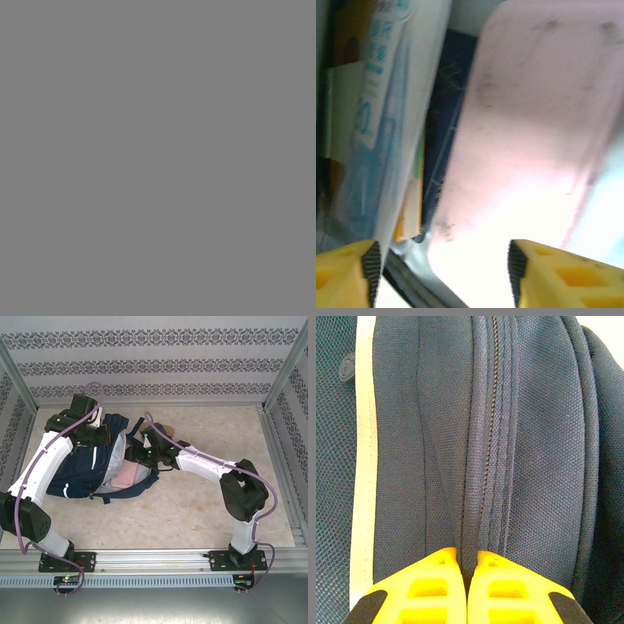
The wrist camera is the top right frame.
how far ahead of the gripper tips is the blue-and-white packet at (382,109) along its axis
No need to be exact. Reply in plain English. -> For the fingertips to be even with the blue-and-white packet at (382,109), the arm must advance 0.10 meters.
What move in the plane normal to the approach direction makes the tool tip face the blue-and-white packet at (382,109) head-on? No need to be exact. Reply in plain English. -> The sideways and vertical offset from the gripper's axis to the blue-and-white packet at (382,109) is 0.04 meters left and 0.03 meters up.
